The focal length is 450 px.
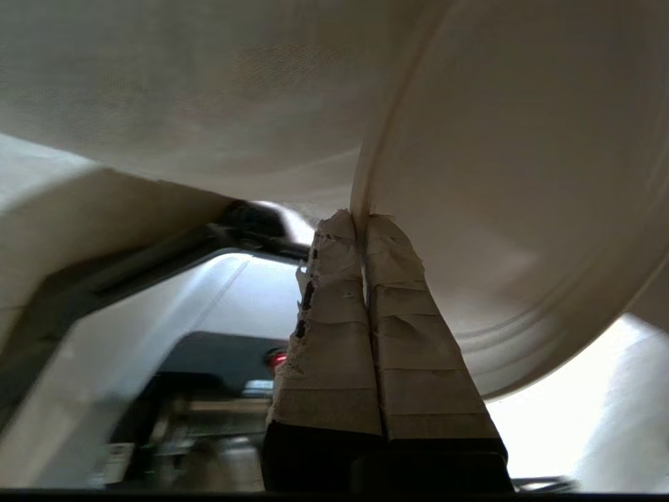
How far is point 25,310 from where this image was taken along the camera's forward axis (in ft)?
1.863

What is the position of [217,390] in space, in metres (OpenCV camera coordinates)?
(-0.130, 0.155, 0.496)

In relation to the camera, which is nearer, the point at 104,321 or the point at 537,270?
the point at 537,270

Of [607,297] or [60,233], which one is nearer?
[607,297]

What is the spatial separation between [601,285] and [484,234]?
0.242 feet

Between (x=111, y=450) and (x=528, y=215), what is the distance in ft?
1.532

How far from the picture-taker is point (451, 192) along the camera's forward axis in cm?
17.6

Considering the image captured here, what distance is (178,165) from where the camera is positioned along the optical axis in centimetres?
16.3

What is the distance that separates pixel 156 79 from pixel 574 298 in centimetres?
20.4

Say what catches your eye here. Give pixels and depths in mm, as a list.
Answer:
- plate [536,210]: 205 mm

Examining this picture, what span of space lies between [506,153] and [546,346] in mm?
94

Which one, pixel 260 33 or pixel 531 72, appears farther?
pixel 531 72

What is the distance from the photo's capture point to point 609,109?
195 mm

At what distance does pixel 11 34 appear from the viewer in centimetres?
10.0

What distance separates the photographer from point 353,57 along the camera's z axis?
0.148 metres

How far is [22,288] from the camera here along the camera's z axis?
1.868 feet

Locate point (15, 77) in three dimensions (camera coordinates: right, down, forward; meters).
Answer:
(-0.077, -0.042, 0.107)

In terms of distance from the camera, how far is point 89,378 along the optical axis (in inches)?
16.17
